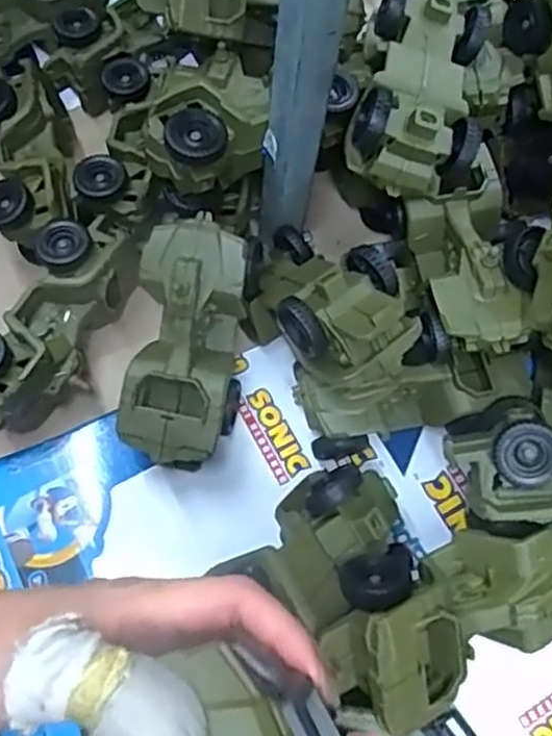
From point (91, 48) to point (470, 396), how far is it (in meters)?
0.470

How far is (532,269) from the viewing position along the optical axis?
48.7 cm

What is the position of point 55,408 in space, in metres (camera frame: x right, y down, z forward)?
(-0.180, 0.032, 0.587)

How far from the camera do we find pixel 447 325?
0.501 metres

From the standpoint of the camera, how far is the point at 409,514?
58.0 cm

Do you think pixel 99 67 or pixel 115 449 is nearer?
pixel 115 449

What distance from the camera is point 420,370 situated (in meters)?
0.557

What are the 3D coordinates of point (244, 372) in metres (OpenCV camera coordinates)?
(-0.027, 0.002, 0.617)

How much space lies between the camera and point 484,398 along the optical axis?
543mm

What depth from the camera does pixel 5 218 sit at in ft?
1.886

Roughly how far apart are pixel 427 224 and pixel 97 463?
32.1 centimetres

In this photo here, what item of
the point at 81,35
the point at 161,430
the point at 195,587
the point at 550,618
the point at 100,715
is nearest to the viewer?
the point at 100,715

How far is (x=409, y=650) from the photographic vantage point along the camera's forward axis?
0.432m

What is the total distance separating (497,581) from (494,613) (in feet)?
0.072

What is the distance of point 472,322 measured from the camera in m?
0.499

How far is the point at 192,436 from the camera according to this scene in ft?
1.726

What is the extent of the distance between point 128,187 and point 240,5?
175 millimetres

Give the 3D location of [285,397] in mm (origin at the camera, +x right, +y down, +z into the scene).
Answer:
(8, 23, 602)

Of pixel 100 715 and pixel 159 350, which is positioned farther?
pixel 159 350

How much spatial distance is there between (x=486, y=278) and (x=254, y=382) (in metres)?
0.216

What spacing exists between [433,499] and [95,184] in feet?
1.250

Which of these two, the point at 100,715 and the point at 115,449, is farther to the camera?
the point at 115,449

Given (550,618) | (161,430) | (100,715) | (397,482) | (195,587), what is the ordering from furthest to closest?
1. (397,482)
2. (161,430)
3. (550,618)
4. (195,587)
5. (100,715)
